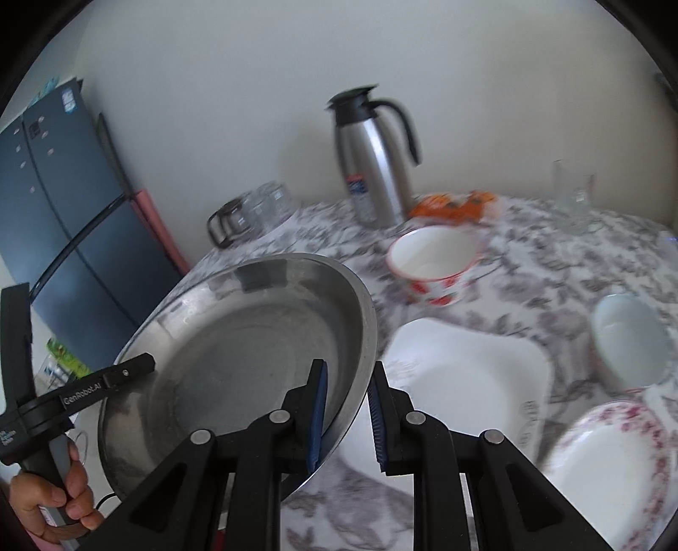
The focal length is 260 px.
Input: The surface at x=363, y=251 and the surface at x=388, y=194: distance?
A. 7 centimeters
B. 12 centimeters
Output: B. 12 centimeters
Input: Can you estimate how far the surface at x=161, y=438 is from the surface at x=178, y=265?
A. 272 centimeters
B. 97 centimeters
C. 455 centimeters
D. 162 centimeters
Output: D. 162 centimeters
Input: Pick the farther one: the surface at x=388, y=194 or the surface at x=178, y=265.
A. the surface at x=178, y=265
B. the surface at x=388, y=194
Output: A. the surface at x=178, y=265
